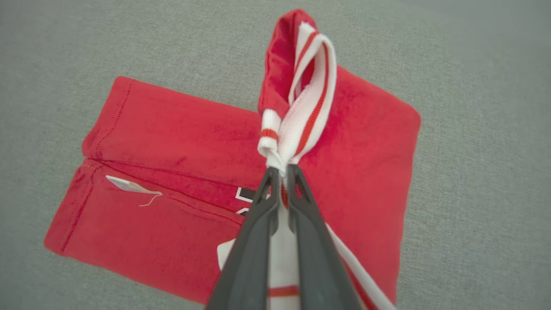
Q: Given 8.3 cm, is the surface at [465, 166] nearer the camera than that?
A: no
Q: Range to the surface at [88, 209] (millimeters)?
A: about 183 mm
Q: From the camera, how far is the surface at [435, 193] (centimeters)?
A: about 19.1 cm
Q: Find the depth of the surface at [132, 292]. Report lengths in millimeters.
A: about 172 mm
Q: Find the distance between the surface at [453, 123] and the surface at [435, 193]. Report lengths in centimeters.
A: about 8.0 cm
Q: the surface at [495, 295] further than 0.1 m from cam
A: yes
